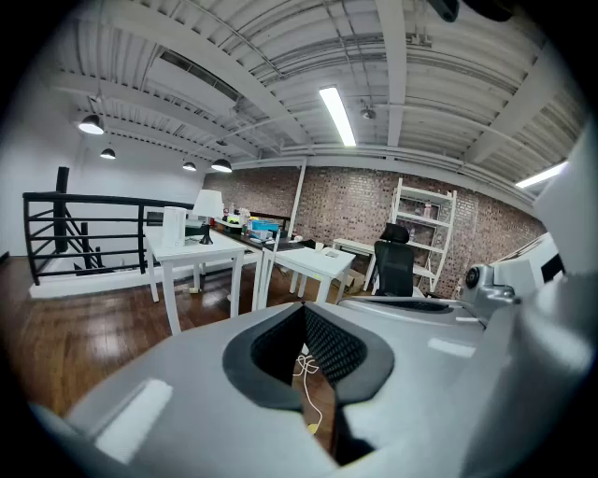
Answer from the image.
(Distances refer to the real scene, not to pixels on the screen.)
What distance is there between the spot at (218, 184) and the spot at (352, 286)?
Straight line: 19.6 ft.
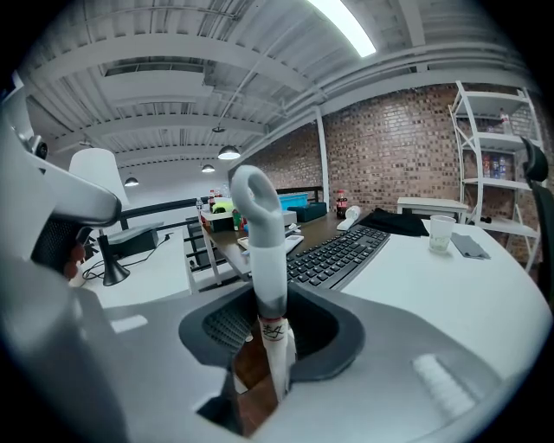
What distance is there between the spot at (186, 165) and the spot at (237, 330)?
Straight line: 18.7 ft.
